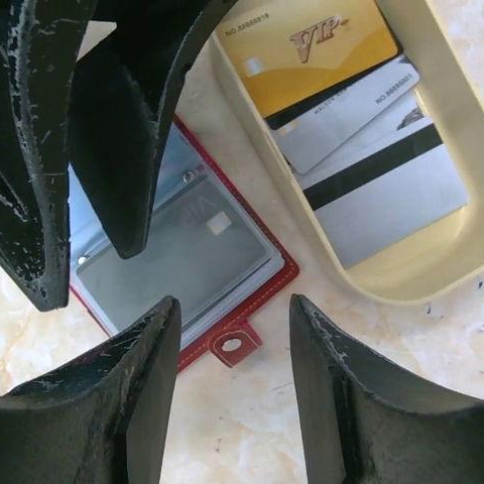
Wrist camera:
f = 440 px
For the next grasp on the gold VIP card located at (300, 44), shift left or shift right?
Measured against the claw, the gold VIP card located at (300, 44) lies right.
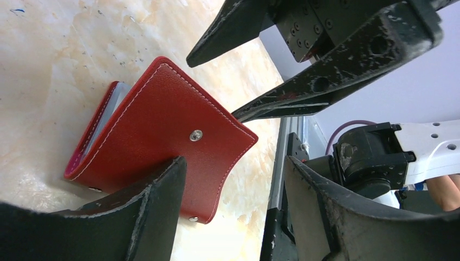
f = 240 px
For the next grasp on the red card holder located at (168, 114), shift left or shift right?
Measured against the claw, the red card holder located at (168, 114) lies left.
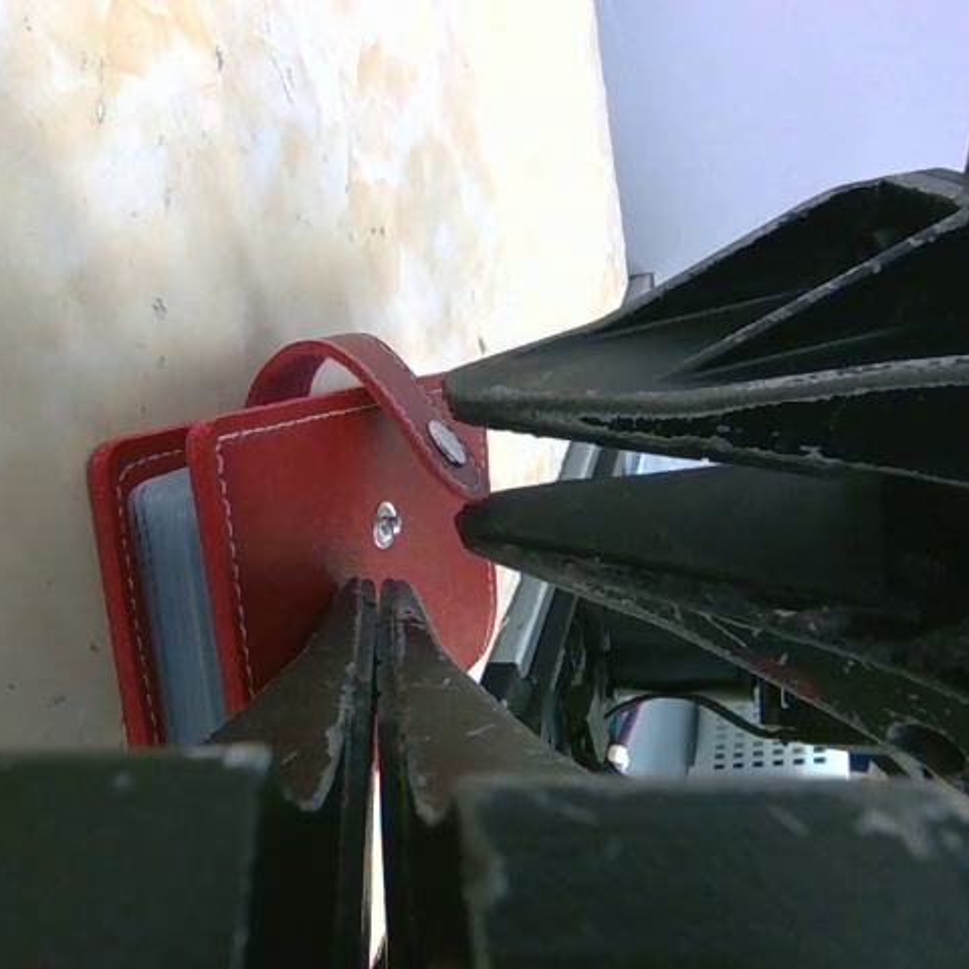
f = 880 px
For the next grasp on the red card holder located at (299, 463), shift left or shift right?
Measured against the claw, the red card holder located at (299, 463) lies left.
